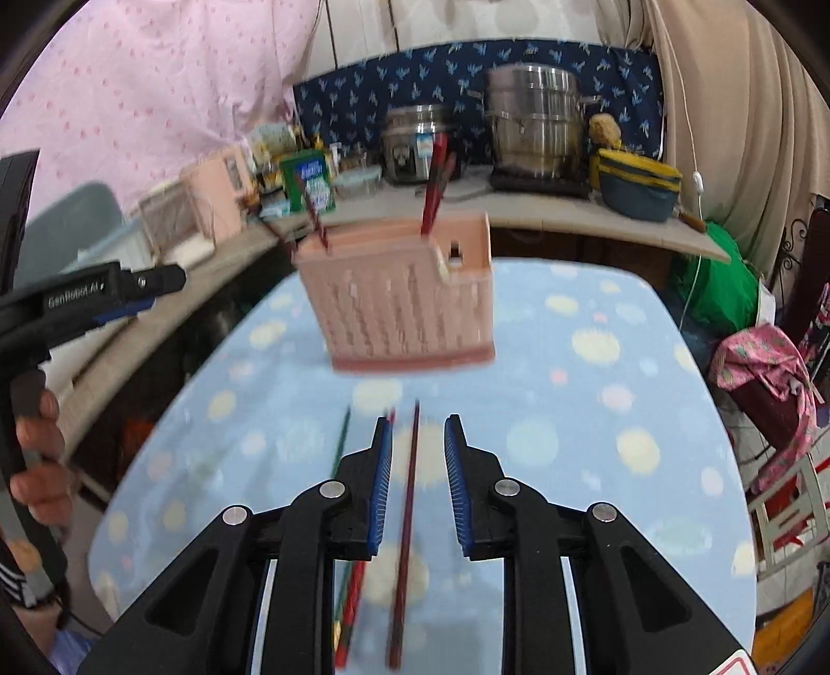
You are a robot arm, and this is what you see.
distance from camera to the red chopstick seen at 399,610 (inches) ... 6.6
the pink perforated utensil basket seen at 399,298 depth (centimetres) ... 29.7
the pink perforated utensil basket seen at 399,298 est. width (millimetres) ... 177
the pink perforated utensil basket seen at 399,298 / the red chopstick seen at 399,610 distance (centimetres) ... 26.1
